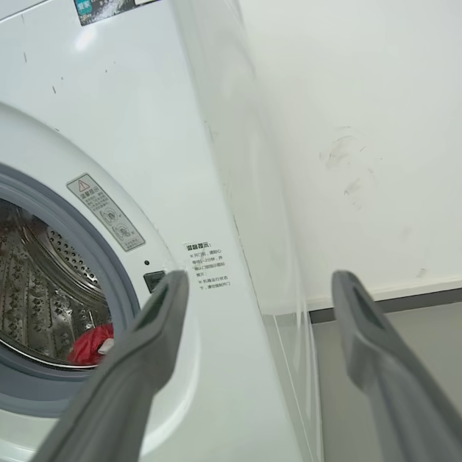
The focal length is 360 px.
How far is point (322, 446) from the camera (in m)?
0.673
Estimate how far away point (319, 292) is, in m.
1.041
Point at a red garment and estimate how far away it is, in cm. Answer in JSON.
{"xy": [84, 355], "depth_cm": 60.1}
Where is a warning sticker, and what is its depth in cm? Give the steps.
Location: (84, 186)
Endpoints: (76, 178), (138, 246)
Size in the image = √((138 - 76)² + (246 - 178)²) = 92 px
Physical size ≈ 8.2 cm
Distance from the camera = focal length · physical size / size in the image = 360 · 8.2 / 92 = 32.1 cm
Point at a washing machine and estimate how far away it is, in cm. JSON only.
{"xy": [32, 162], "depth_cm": 32.8}
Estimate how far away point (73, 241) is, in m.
0.353
